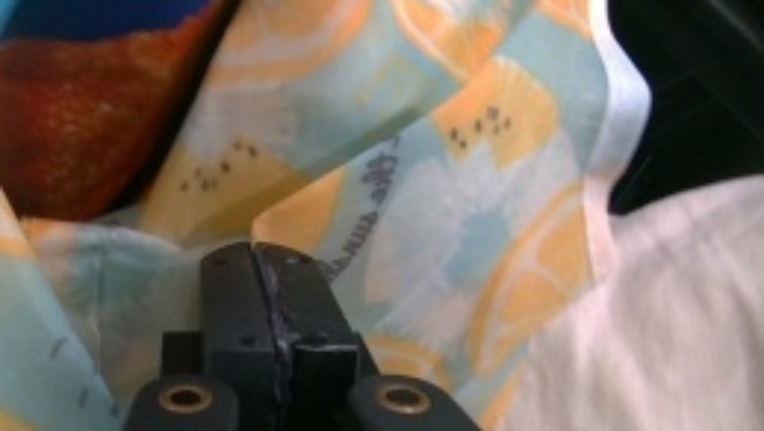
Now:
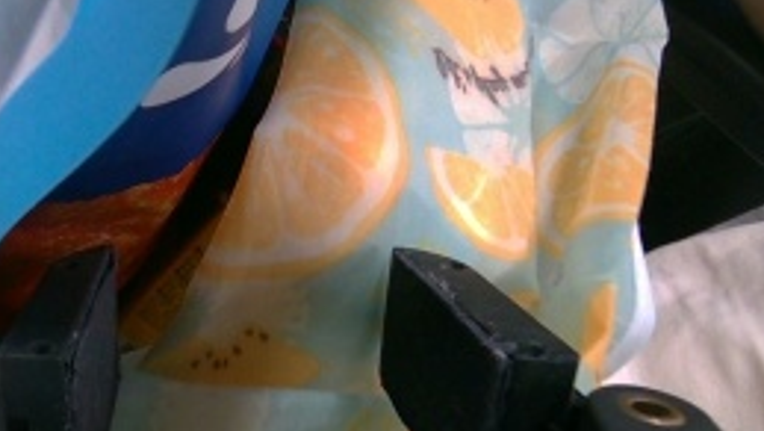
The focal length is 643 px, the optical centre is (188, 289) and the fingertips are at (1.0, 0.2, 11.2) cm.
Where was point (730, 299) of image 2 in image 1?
[710, 242]
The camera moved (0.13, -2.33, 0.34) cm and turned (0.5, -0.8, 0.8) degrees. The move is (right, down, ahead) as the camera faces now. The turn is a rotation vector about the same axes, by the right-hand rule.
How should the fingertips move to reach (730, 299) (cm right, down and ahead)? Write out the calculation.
Match in image 1: (710, 242)
Lens distortion: small
Corrected for the turn = (710, 242) rotated by (-0.5, 0.8, -0.8) degrees = (724, 240)
Parallax in y = 240 - 299 = -59 px
Pixels from centre = 240 - 289 = -49 px
Depth = (focal length * move down - pixels from centre * move ahead) / parallax = (643 * (-2.33) - (-49) * 0.34) / (-59) = (-1498.19 - (-16.66)) / (-59) = -1481.53 / (-59) = 25.1 cm
Right of the camera ~ 21.4 cm
Down from the camera ~ 0.4 cm
Offset = (right, down, depth) - fingertips = (21.4, 0.4, 25.1) - (1.0, 0.2, 11.2) = (20.4, 0.2, 13.9) cm
Would the fingertips close on that exact spot? no
